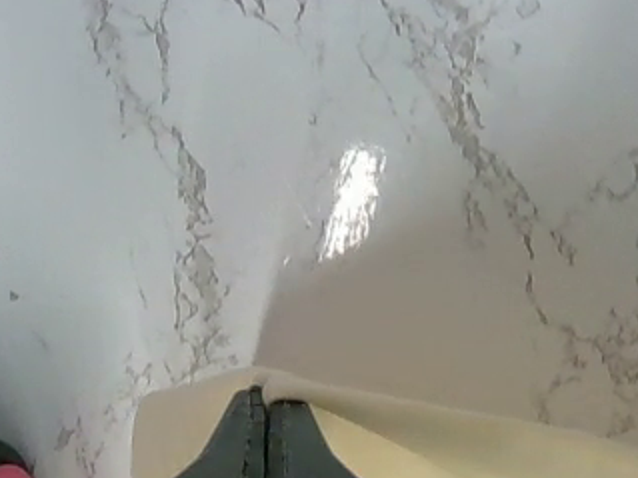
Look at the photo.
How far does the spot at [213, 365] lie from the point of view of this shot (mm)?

Approx. 284 mm

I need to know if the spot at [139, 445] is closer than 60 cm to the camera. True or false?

True

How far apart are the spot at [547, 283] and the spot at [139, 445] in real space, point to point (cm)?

Approx. 16 cm

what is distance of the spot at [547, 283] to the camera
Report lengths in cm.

Approx. 25 cm

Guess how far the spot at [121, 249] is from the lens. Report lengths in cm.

Approx. 28 cm

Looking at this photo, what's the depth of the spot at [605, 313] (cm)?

Approx. 25 cm

